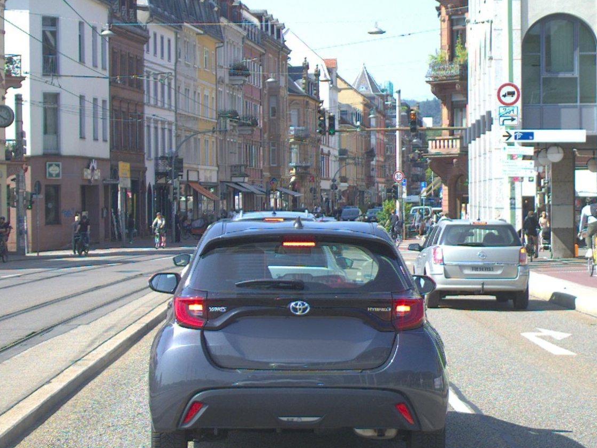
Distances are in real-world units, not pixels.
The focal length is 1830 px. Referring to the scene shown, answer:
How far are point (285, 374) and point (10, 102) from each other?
68911 millimetres

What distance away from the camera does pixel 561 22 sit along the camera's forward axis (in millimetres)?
49475

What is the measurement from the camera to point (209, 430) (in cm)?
1030

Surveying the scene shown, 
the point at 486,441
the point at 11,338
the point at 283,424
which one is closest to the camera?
the point at 283,424

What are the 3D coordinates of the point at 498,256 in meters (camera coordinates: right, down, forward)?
(3.16, 0.51, 28.96)

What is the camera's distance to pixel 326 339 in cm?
1037

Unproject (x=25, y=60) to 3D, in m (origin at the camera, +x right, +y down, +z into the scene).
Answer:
(-11.88, -7.04, 79.88)

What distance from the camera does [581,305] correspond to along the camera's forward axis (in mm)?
30596

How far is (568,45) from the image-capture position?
4976 centimetres

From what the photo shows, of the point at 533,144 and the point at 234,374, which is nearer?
the point at 234,374

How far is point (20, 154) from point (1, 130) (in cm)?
296

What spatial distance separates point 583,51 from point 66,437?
39.0 meters

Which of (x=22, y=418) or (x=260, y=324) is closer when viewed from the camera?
(x=260, y=324)

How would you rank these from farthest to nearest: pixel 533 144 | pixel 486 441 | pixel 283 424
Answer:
pixel 533 144
pixel 486 441
pixel 283 424

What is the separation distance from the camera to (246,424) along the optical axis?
1025 cm

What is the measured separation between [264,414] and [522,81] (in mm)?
39853

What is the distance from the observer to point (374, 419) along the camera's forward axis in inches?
405

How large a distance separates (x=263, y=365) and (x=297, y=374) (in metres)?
0.20

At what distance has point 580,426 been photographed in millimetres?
13402

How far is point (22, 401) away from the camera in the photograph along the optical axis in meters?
13.9

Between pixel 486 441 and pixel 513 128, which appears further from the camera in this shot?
pixel 513 128

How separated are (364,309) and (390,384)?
1.52ft

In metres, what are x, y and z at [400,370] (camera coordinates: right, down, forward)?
(0.57, 0.82, 10.32)
